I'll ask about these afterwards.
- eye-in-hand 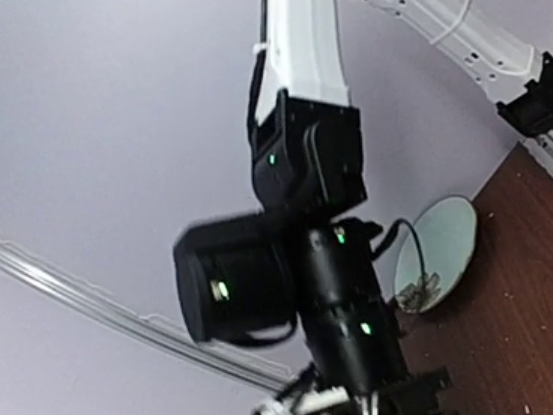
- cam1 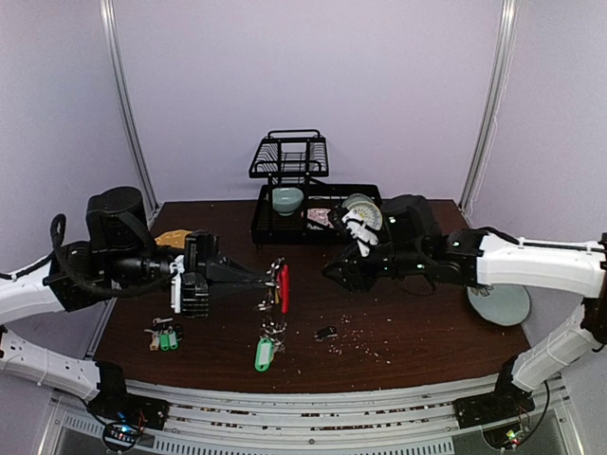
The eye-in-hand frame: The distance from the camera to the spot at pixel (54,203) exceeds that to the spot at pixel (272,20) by 49.9 centimetres.
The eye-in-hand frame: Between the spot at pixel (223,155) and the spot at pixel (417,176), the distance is 31.2 centimetres.
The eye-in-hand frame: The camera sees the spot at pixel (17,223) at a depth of 89.3 centimetres.
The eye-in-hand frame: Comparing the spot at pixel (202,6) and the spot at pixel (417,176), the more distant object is the spot at pixel (417,176).
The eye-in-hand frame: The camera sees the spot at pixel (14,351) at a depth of 80.7 centimetres.
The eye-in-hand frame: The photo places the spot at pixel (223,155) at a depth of 79.5 centimetres.
